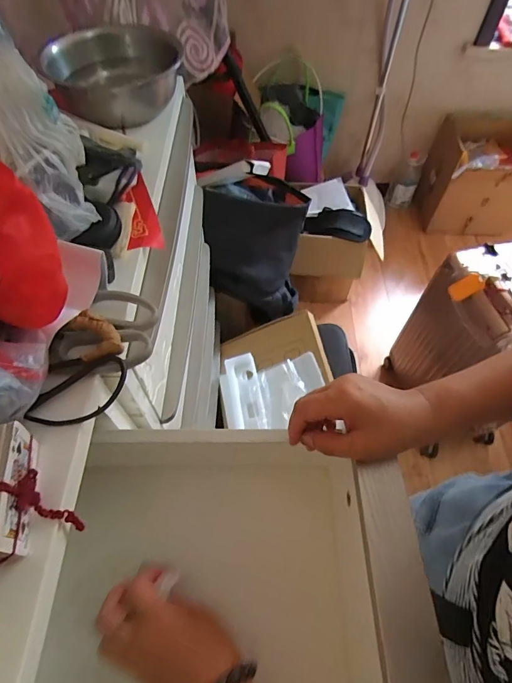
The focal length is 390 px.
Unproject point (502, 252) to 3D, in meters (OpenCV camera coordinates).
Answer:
(0.632, -0.229, 1.006)

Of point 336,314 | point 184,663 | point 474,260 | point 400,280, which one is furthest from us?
point 400,280

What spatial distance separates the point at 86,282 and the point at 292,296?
92.6 centimetres

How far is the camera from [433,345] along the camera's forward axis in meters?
1.210

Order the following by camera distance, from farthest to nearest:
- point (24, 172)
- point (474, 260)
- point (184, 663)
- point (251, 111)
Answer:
point (251, 111)
point (474, 260)
point (24, 172)
point (184, 663)

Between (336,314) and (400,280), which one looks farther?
(400,280)

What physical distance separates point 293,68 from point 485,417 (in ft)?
5.163

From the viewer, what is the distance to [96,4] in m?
0.593

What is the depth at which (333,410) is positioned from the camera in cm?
33.5

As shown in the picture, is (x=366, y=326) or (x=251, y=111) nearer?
(x=251, y=111)

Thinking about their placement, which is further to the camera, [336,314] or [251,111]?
[336,314]

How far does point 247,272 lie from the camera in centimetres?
112.5

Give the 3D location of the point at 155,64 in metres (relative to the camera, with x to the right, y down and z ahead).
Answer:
(-0.165, -0.454, 0.643)

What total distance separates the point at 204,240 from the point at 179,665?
0.862m

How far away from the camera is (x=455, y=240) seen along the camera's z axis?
191.2 cm

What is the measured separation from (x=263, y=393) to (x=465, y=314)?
1.797 feet

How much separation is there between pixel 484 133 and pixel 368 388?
73.41 inches

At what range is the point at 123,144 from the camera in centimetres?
55.2

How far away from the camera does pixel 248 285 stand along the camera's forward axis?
1.158 meters

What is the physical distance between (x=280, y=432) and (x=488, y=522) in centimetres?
24.7

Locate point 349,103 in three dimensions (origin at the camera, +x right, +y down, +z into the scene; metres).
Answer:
(0.359, -0.911, 1.499)

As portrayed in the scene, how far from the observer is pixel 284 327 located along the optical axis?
1144 mm

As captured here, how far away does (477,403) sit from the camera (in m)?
0.335
